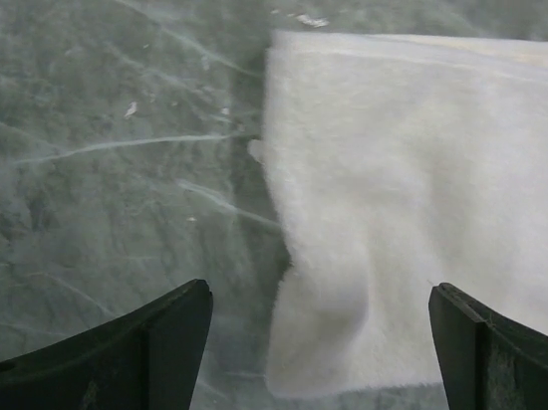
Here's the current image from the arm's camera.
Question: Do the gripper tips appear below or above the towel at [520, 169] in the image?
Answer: Below

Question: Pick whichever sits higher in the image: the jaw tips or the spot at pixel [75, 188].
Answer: The spot at pixel [75, 188]

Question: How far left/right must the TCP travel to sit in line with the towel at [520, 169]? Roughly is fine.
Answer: Right 9cm

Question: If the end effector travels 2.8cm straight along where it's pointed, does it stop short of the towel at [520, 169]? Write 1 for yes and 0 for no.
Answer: 1

